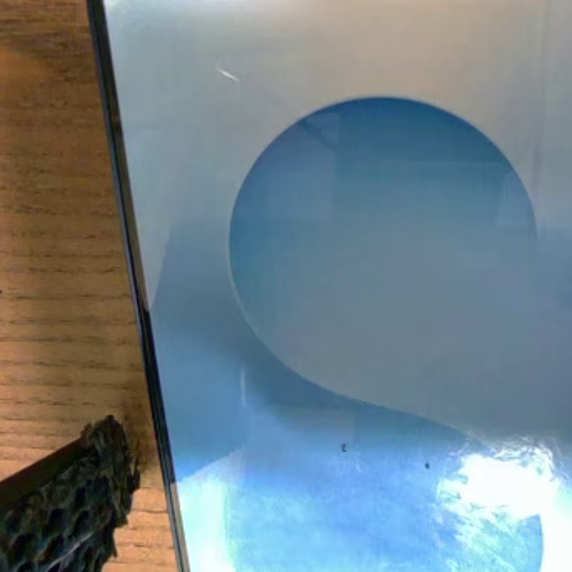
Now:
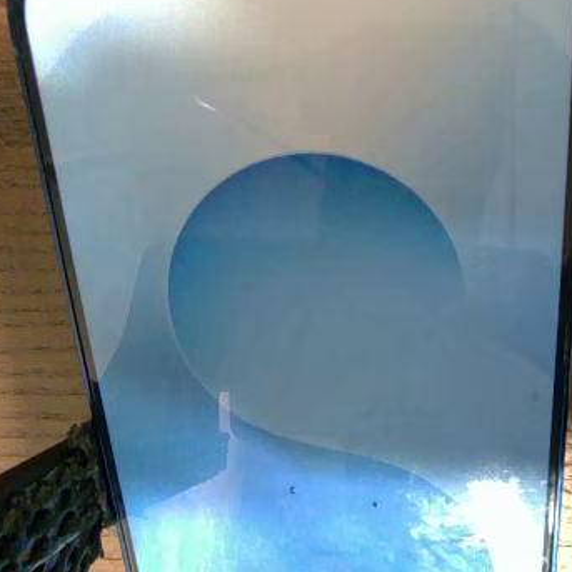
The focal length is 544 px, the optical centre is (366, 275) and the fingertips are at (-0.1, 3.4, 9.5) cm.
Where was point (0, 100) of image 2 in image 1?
[60, 34]
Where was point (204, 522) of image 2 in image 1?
[252, 477]
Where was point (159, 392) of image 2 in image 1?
[214, 341]
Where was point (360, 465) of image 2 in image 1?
[416, 425]
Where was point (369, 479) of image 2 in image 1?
[424, 439]
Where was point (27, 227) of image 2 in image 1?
[82, 168]
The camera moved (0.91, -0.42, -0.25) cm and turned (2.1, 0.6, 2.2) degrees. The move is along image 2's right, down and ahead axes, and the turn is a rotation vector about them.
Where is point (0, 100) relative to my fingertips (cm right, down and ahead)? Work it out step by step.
In image 1: (60, 34)
Lens distortion: small
With the camera's turn undone = (60, 34) rotated by (-2.1, -0.6, -2.2) degrees = (49, 68)
Disparity in x = 49 - 0 = 49 px
Pixels from centre = 49 - 366 = -317 px
Depth = (focal length · move right - pixels from centre · move ahead) / disparity = (544 · 0.91 - (-317) · (-0.25)) / 49 = (495.04 - 79.25) / 49 = 415.79 / 49 = 8.5 cm
Right of the camera = (x - centre x) · depth / focal length = (0 - 366) · 8.5 / 544 = -5.7 cm
Down from the camera = (y - centre y) · depth / focal length = (100 - 275) · 8.5 / 544 = -2.7 cm
Offset = (right, down, depth) - fingertips = (-5.7, -2.7, 8.5) - (-0.1, 3.4, 9.5) = (-5.6, -6.1, -1.0) cm
Between the fingers? no
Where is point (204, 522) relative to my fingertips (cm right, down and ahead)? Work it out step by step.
In image 1: (252, 477)
Lens distortion: small
With the camera's turn undone = (252, 477) rotated by (-2.1, -0.6, -2.2) degrees = (253, 505)
Disparity in x = 253 - 204 = 49 px
Pixels from centre = 253 - 366 = -113 px
Depth = (focal length · move right - pixels from centre · move ahead) / disparity = (544 · 0.91 - (-113) · (-0.25)) / 49 = (495.04 - 28.25) / 49 = 466.79 / 49 = 9.5 cm
Right of the camera = (x - centre x) · depth / focal length = (204 - 366) · 9.5 / 544 = -2.8 cm
Down from the camera = (y - centre y) · depth / focal length = (522 - 275) · 9.5 / 544 = 4.3 cm
Offset = (right, down, depth) - fingertips = (-2.8, 4.3, 9.5) - (-0.1, 3.4, 9.5) = (-2.7, 0.9, 0.0) cm
Between the fingers? maybe
